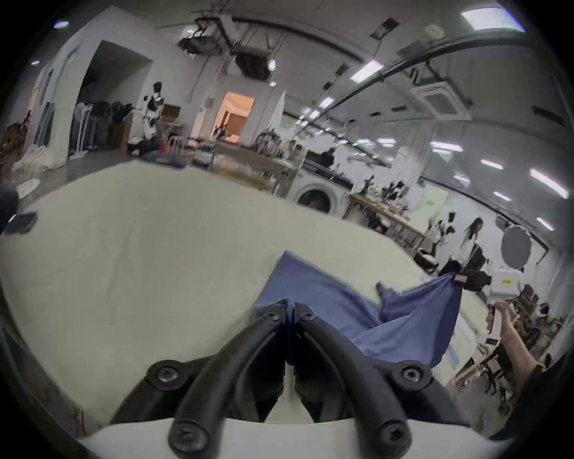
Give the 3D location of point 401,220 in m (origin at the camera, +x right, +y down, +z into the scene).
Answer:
(1.465, -0.118, 1.868)

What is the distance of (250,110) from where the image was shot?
5085 millimetres

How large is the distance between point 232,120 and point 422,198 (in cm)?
721.6

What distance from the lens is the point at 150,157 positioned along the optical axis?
700 millimetres

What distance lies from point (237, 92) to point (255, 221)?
6572 mm

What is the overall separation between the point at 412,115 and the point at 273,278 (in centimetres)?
928.5

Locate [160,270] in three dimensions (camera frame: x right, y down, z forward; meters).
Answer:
(-0.260, 0.083, 0.281)

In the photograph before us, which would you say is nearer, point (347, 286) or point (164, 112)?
point (347, 286)

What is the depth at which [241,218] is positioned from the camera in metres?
0.626

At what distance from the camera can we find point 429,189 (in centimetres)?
425.2

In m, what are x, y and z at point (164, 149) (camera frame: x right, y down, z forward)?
(-2.979, -1.967, 3.150)

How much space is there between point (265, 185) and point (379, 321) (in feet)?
5.550

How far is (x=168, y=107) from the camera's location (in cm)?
316.3

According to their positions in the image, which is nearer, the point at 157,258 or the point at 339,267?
the point at 157,258

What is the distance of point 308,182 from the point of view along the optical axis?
1.569 meters

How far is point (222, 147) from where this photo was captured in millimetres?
1434

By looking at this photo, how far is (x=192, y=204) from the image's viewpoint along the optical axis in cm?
54.9

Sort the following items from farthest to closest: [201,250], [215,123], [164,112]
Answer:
[215,123], [164,112], [201,250]

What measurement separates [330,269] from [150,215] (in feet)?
1.971

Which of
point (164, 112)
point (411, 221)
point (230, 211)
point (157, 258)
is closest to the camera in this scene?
point (157, 258)

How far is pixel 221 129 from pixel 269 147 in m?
2.247

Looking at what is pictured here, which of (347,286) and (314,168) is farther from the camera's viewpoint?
(314,168)

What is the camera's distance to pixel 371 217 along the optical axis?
4.328 metres
